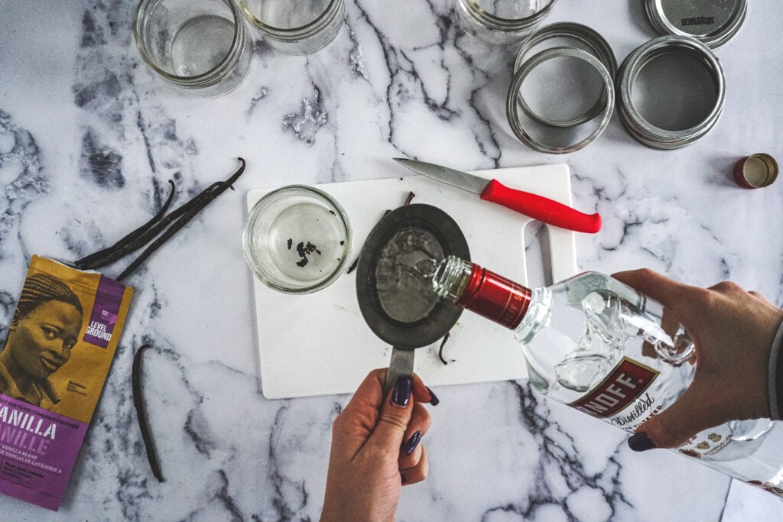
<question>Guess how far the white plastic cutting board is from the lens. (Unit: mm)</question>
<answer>That's 606 mm.</answer>
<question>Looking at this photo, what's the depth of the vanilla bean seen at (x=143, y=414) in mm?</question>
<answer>It's 618 mm away.</answer>
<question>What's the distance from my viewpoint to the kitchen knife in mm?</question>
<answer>About 583 mm from the camera.</answer>
